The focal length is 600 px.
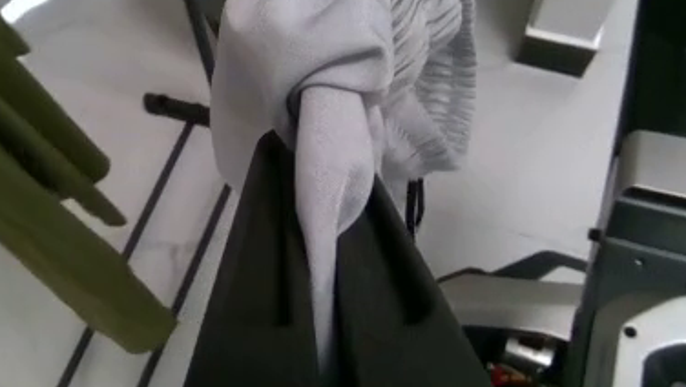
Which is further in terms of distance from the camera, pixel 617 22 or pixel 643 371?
pixel 617 22

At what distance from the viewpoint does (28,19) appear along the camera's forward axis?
1.488 meters

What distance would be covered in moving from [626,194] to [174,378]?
33.83 inches

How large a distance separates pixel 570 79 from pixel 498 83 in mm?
151

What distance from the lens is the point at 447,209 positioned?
124.2cm

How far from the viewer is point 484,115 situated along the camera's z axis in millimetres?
1332

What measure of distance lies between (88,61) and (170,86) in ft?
0.808

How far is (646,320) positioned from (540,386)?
0.587 m

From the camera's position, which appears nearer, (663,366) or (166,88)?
(663,366)

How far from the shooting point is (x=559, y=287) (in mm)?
915

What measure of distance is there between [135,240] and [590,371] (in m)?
0.970

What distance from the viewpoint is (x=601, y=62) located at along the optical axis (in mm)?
1395

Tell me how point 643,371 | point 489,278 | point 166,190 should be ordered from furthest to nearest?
point 166,190, point 489,278, point 643,371

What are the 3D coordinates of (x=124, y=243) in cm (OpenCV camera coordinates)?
(-45.1, 10.6, 118.8)

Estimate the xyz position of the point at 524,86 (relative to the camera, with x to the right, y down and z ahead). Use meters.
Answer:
(0.396, -0.238, 1.372)

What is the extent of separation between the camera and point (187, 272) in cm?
116.2

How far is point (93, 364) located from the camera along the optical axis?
3.530 ft

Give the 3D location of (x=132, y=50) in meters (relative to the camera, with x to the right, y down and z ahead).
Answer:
(-0.534, -0.364, 1.432)

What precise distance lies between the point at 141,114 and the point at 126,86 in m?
0.098

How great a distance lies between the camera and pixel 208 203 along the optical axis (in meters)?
1.232

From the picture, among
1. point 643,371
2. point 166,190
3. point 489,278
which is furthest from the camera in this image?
point 166,190

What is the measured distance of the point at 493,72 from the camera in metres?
1.393
